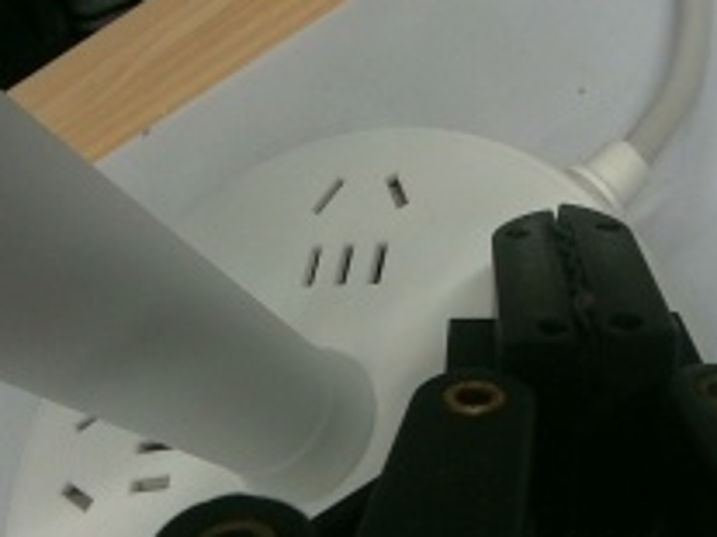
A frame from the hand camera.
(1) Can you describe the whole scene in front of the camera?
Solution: A round white base with power socket slots sits on a pale surface, with a thick white cylindrical post rising from it and a pale cable leaving one side. A black gripper reaches in from the lower right. A strip of light wood and a dark area are visible at the upper left.
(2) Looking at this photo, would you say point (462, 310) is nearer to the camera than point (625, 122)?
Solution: yes
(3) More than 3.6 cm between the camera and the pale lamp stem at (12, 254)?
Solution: yes
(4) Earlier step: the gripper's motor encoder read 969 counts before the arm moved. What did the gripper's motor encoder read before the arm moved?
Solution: 969 counts
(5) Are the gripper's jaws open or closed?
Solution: Closed, or very nearly so.
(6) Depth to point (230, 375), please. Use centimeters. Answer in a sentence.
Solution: Point (230, 375) sits 9.2 cm from the camera.
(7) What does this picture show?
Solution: It shows a black robotic gripper near a round white power socket base with a thick pale post and a cable.
